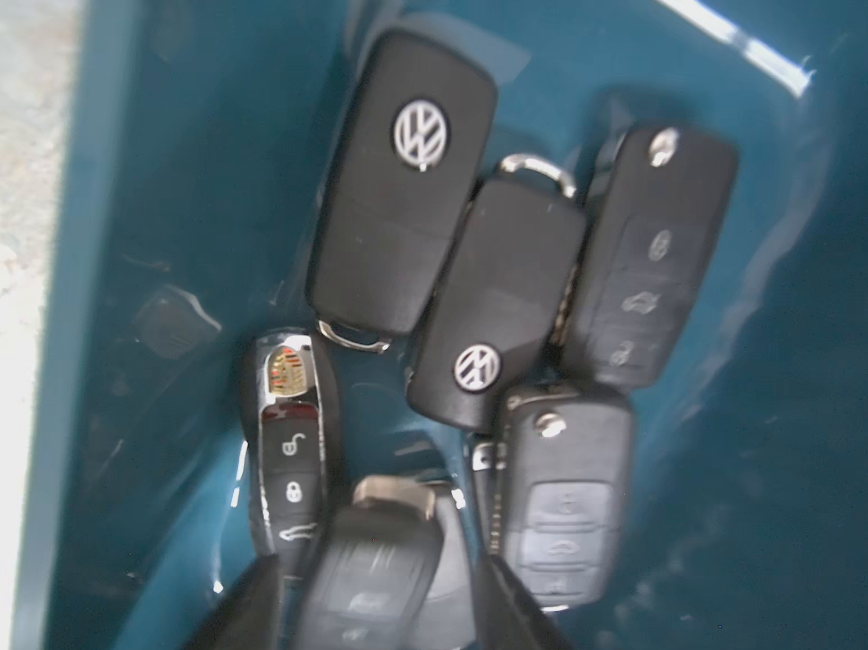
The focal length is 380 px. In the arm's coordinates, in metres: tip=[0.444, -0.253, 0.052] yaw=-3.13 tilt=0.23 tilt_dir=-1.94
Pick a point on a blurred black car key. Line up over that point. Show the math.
Blurred black car key: pixel (364, 585)
Going straight down, the gripper lands at: (381, 567)
Offset right in the image ≈ -0.004 m
Offset up in the image ≈ -0.004 m
Image right, in the arm's axes = (cos(yaw), sin(yaw)) = (cos(-3.13), sin(-3.13)) = (-1.000, -0.012)
Image up, in the arm's axes = (-sin(yaw), cos(yaw)) = (0.012, -1.000)
Move = offset right × image right + offset up × image up = -0.004 × (-1.000, -0.012) + (-0.004) × (0.012, -1.000) = (0.004, 0.004) m
Goal = tip + move = (0.444, -0.253) + (0.004, 0.004) = (0.448, -0.249) m
Length of the move = √(0.004² + 0.004²) = 0.006 m
Lined up before moving (within 0.02 m)? 0.006 < 0.02, so yes
